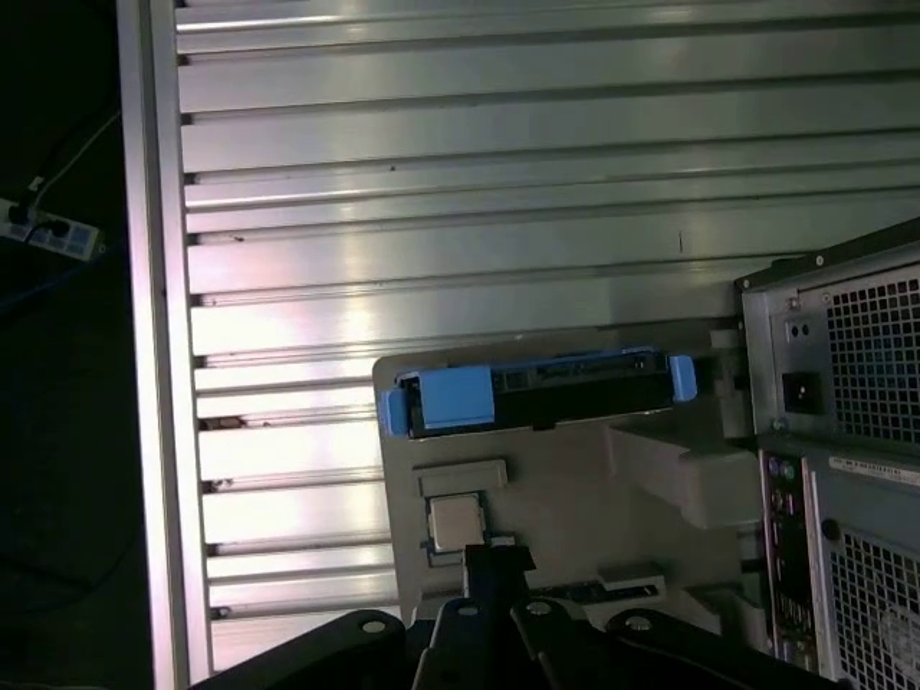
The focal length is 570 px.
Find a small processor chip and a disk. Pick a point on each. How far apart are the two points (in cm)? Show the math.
Small processor chip: pixel (459, 521), depth ≈ 34.7 cm
Disk: pixel (532, 400), depth ≈ 21.3 cm
Offset in the image plane ≈ 8.9 cm
Depth offset = 34.7 − 21.3 = 13.4 cm
Straight-line distance = √(offset in the image plane² + depth offset²) = √(8.9² + 13.4²) = 16.1 cm
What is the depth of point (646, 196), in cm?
37.7
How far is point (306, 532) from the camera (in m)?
0.36
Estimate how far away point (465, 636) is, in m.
0.10
